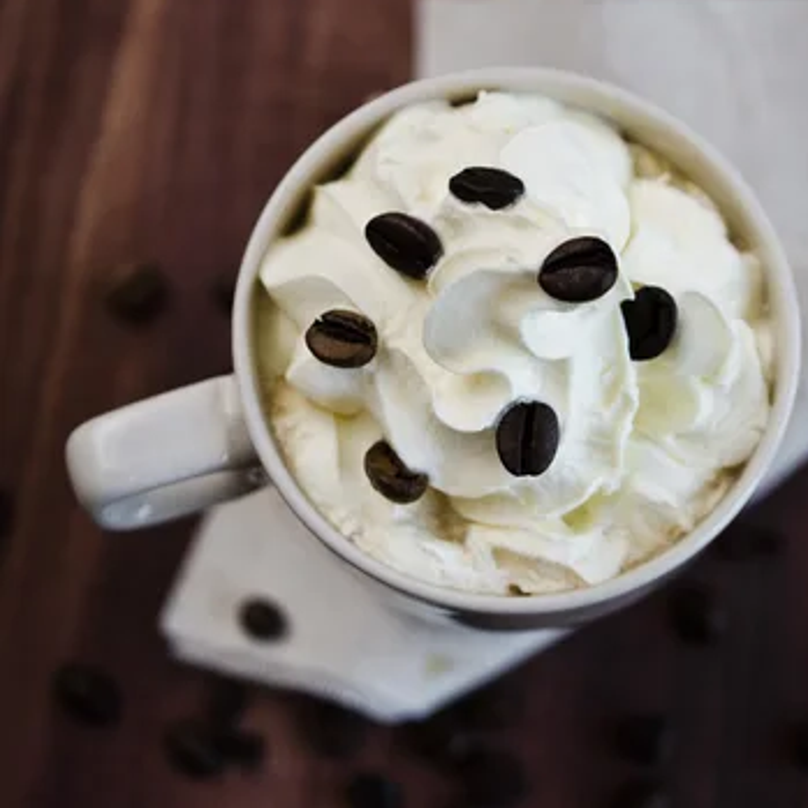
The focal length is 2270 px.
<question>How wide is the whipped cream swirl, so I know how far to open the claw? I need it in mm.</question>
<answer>70 millimetres</answer>
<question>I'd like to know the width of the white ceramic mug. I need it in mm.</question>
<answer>75 millimetres</answer>
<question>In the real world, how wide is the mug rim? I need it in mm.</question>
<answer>83 millimetres</answer>
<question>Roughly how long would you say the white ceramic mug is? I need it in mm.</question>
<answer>107 millimetres</answer>
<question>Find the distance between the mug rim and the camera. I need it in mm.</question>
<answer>350 millimetres</answer>
